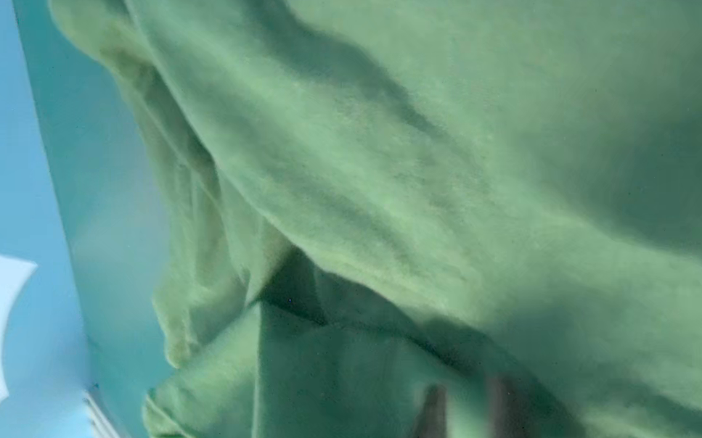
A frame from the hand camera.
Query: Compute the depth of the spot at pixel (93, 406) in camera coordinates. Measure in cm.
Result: 64.4
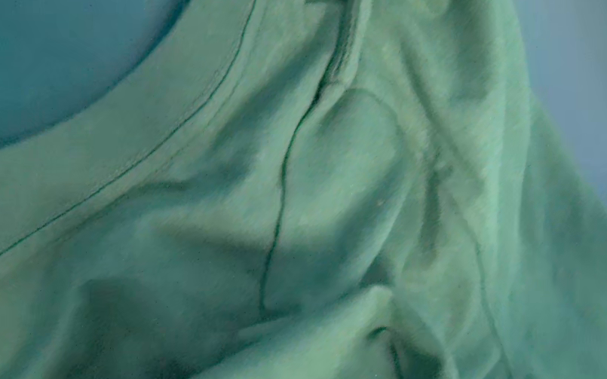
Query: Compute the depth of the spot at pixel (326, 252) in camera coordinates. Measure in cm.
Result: 20.6
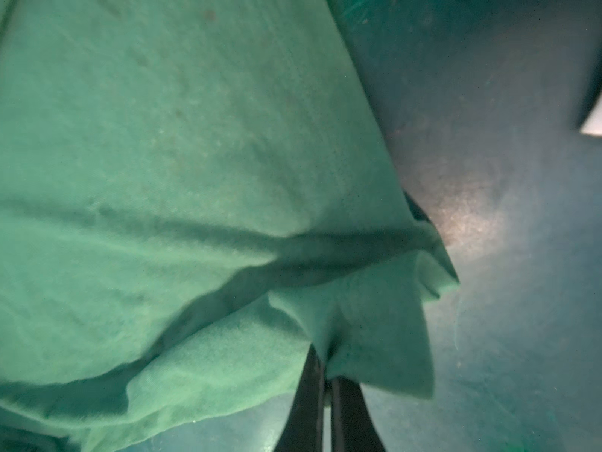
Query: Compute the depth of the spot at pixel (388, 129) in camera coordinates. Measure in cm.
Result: 9.7
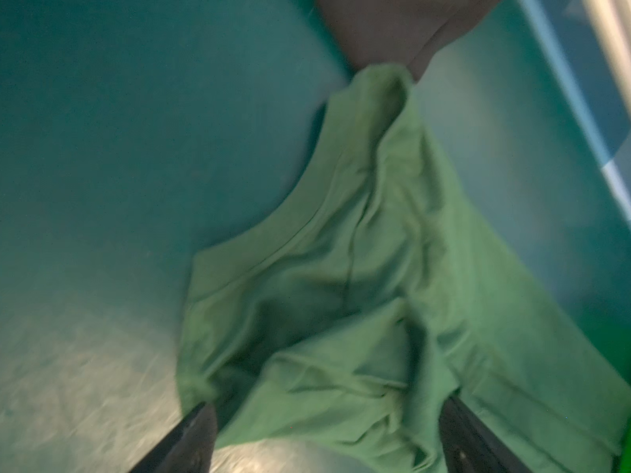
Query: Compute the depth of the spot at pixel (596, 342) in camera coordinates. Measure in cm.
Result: 37.6
